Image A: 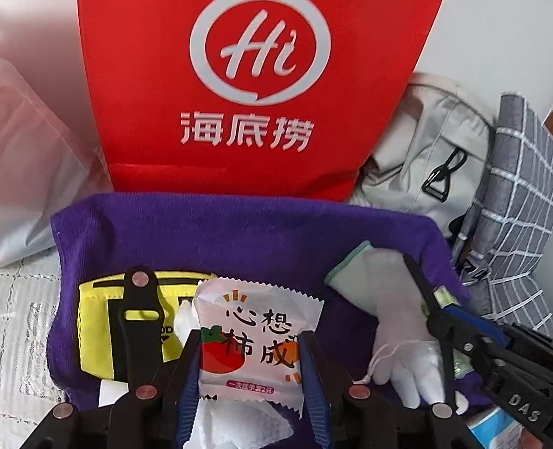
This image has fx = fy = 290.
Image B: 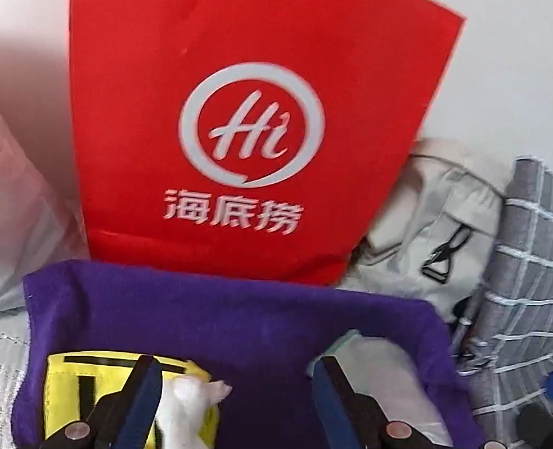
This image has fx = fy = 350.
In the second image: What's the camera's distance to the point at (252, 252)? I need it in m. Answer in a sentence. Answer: From where the picture was taken, the point at (252, 252) is about 0.272m away.
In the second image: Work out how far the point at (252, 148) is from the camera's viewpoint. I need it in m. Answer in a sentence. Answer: The z-distance from the camera to the point at (252, 148) is 0.213m.
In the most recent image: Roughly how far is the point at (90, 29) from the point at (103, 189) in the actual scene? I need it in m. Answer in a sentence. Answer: In the real scene, the point at (90, 29) and the point at (103, 189) are separated by 0.113m, point to point.
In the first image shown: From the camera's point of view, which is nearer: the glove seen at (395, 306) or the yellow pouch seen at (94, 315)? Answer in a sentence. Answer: Depth-wise, of the glove seen at (395, 306) and the yellow pouch seen at (94, 315), the nearer is the yellow pouch.
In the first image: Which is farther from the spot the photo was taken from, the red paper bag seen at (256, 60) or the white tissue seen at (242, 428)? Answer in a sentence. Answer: Comparing the red paper bag seen at (256, 60) with the white tissue seen at (242, 428), the object at greater depth is the red paper bag.
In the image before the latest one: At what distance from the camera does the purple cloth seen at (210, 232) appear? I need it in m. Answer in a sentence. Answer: From the lens, the purple cloth seen at (210, 232) is about 0.225m away.
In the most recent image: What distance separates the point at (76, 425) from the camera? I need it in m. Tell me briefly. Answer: The depth of the point at (76, 425) is 0.065m.
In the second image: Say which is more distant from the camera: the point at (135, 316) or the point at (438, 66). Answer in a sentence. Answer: For the point at (135, 316) versus the point at (438, 66), the deeper object is the point at (135, 316).
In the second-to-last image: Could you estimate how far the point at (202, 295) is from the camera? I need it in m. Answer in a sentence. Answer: The distance between the lens and the point at (202, 295) is 0.124m.
